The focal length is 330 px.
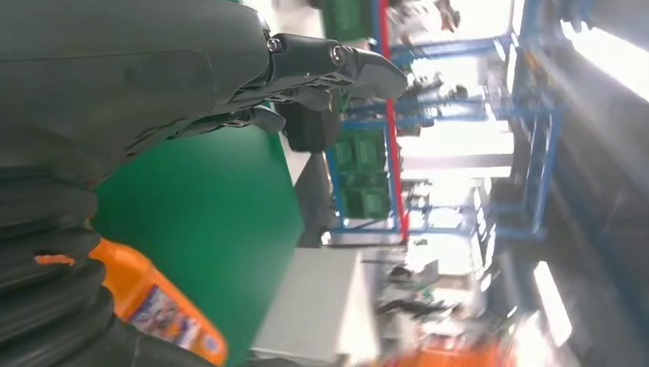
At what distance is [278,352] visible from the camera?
1.337 metres
